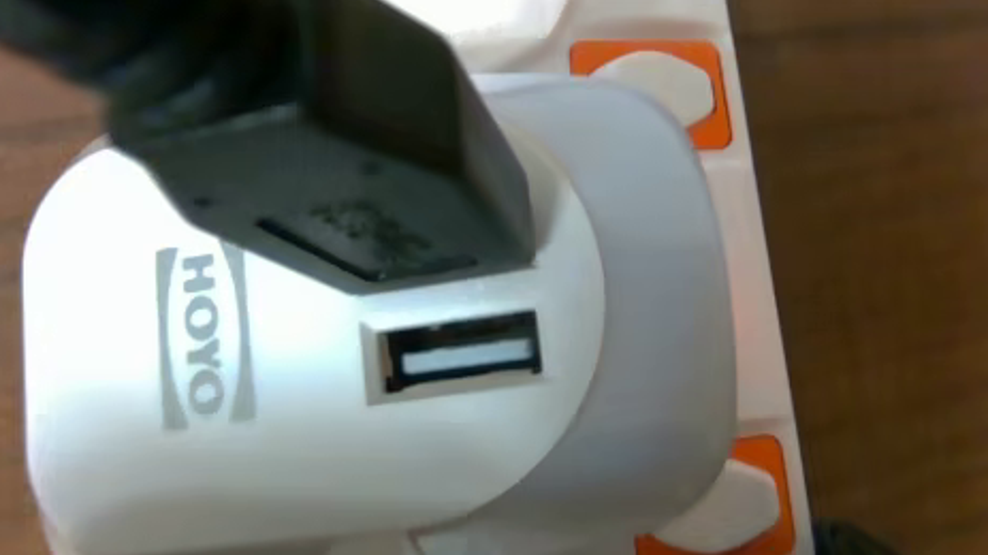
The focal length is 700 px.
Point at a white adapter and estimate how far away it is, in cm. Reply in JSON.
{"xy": [314, 447], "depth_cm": 6.0}
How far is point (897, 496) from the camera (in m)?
0.10
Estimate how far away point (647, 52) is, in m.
0.09
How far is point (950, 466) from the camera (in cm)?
10.5
